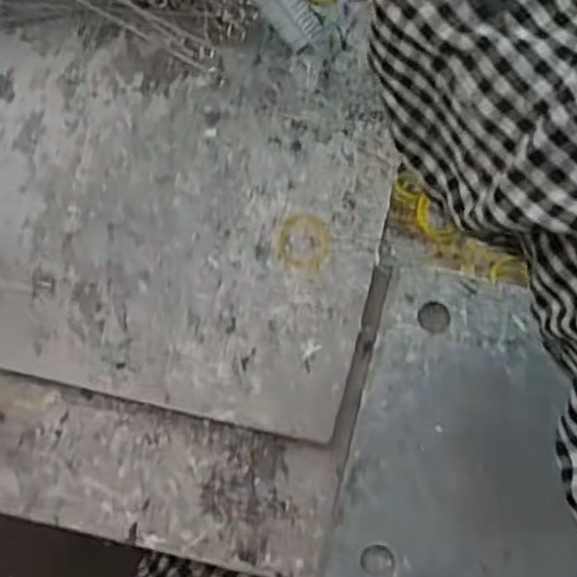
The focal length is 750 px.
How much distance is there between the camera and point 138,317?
421 mm

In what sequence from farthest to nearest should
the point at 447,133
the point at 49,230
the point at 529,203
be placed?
the point at 49,230
the point at 447,133
the point at 529,203

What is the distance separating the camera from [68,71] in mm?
423

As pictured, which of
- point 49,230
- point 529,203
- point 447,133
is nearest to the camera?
point 529,203

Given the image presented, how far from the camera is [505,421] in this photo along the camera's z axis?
0.434 m

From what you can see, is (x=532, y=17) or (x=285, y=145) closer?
(x=532, y=17)

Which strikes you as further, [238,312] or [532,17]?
[238,312]

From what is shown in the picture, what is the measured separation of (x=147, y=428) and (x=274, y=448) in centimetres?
7.4

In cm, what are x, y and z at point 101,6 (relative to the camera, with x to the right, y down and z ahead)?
(-10.5, -15.7, 41.1)

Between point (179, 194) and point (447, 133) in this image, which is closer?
point (447, 133)

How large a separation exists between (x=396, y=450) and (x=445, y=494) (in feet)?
0.120

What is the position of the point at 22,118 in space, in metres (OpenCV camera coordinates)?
(-0.152, -0.097, 0.421)

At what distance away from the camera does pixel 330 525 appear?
431 millimetres

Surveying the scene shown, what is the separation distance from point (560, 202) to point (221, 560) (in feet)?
0.908

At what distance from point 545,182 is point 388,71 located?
88 millimetres

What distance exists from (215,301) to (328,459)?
0.111m

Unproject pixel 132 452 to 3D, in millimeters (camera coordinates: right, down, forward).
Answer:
(-89, 93, 430)

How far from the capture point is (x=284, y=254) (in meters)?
0.425

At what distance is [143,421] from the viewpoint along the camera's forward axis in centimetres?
43.1

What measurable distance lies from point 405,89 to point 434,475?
0.727 ft

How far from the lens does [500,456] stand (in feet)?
1.413

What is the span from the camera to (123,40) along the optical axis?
16.71 inches

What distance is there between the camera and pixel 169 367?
42.0cm
